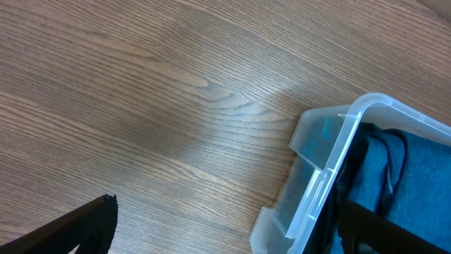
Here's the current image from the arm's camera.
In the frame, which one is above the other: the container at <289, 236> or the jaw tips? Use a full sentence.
The jaw tips appear above the container at <289, 236> in the frame.
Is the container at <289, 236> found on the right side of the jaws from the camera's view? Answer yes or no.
Yes.
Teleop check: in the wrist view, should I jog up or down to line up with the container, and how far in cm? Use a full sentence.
In the wrist view, the vertical jog that puts the tool tip in line with the container is 13.5 cm down.
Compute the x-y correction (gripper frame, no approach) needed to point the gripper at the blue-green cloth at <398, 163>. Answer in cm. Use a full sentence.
To line the gripper up with the blue-green cloth at <398, 163> in its own frame, it should move 17.8 cm right and 6.4 cm down.
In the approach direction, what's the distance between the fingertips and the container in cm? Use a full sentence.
The forward distance from the fingertips along the approach axis to the container is 9.4 cm.
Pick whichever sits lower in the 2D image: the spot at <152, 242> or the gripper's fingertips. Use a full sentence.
The spot at <152, 242> is lower in the 2D image.
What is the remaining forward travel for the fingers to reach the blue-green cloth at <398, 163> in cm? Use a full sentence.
The axial distance from the jaws to the blue-green cloth at <398, 163> is 12.4 cm.
